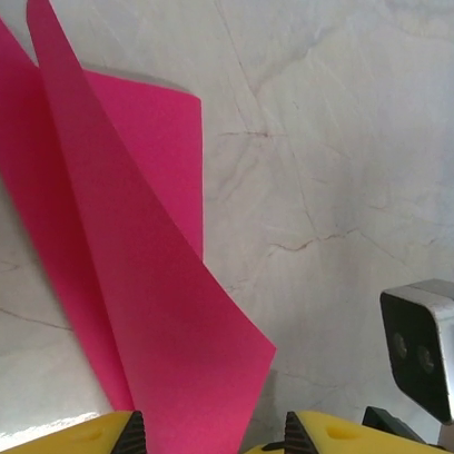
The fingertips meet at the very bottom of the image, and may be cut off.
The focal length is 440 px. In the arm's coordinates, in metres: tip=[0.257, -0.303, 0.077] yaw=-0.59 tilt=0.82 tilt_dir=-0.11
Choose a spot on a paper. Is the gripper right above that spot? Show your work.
Paper: at (161, 356)
Going straight down, the gripper lands at: (85, 369)
Error right in the image ~ 0.014 m
Error up in the image ~ 0.006 m
Image right, in the arm's axes = (cos(yaw), sin(yaw)) = (cos(-0.59), sin(-0.59)) = (0.831, -0.556)
Image up, in the arm's axes = (-sin(yaw), cos(yaw)) = (0.556, 0.831)
Move = error right * image right + error up * image up = 0.014 * (0.831, -0.556) + 0.006 * (0.556, 0.831) = (0.015, -0.003) m
Goal = tip + move = (0.257, -0.303) + (0.015, -0.003) = (0.272, -0.306) m
Distance to move = sqrt(0.015**2 + (-0.003)**2) = 0.015 m
Lined up (within 0.02 m)? 0.015 < 0.02, so yes
